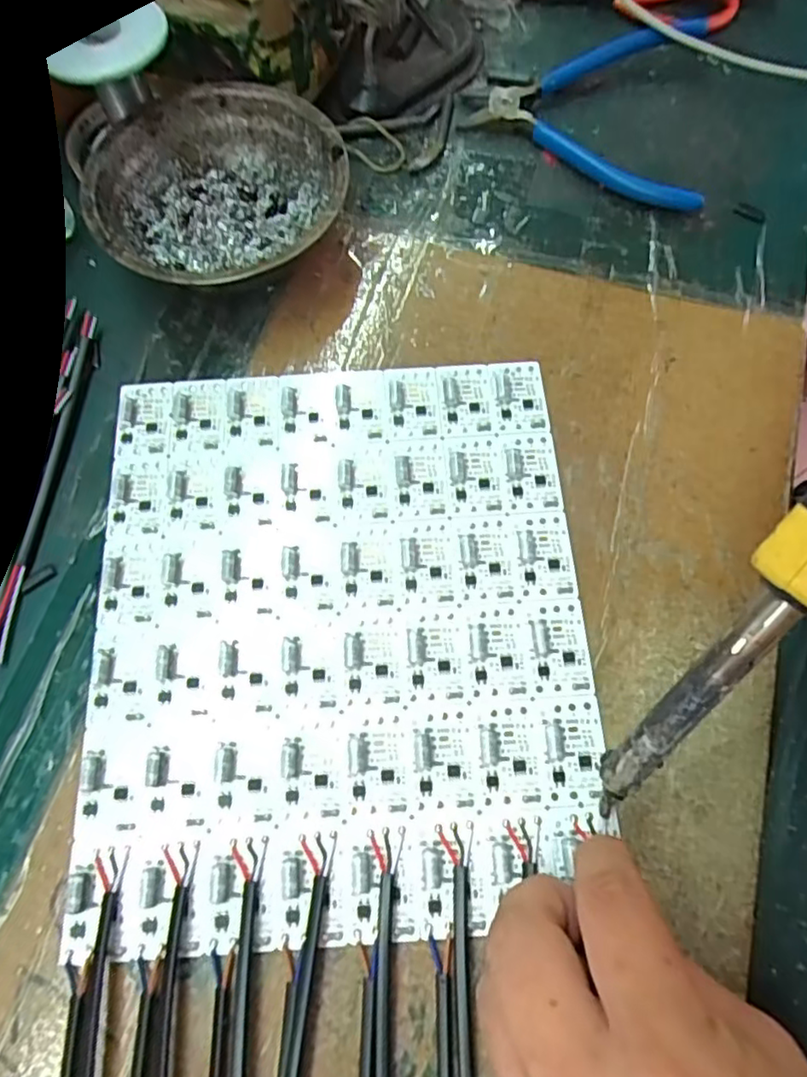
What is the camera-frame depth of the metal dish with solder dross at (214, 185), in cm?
31.9
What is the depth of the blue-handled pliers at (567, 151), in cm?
36.4
